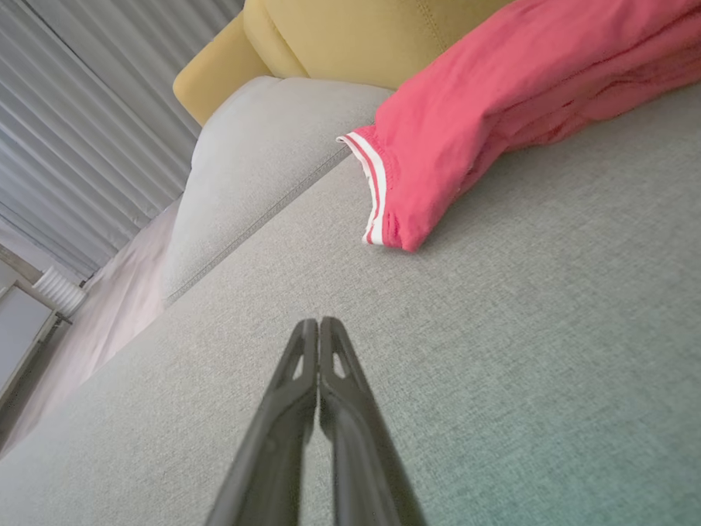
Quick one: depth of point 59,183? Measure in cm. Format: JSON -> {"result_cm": 328.1}
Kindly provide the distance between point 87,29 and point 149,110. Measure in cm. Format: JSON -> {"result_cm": 70.8}
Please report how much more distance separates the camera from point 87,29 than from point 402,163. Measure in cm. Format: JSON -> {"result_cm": 266.1}
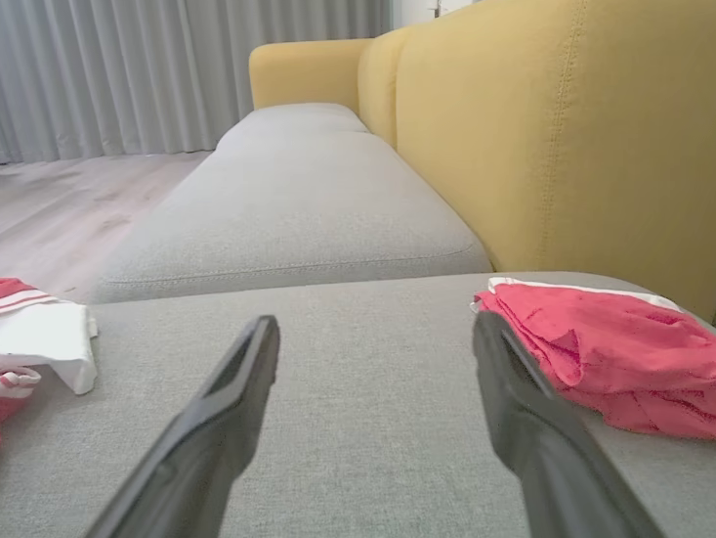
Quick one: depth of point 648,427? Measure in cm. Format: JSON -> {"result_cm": 26.3}
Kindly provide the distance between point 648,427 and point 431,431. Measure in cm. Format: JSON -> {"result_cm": 12.3}
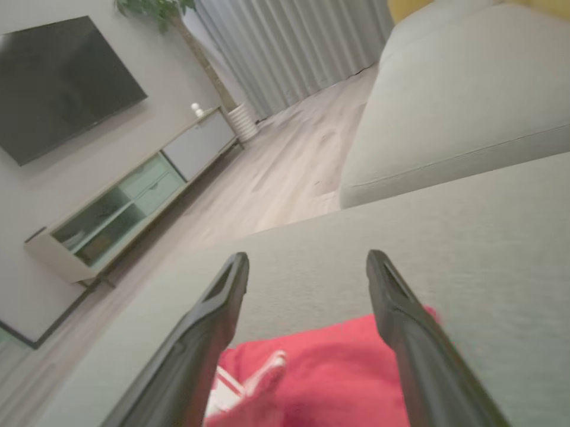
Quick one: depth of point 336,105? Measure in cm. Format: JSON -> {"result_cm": 268.6}
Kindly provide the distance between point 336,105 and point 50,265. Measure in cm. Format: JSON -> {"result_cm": 248.3}
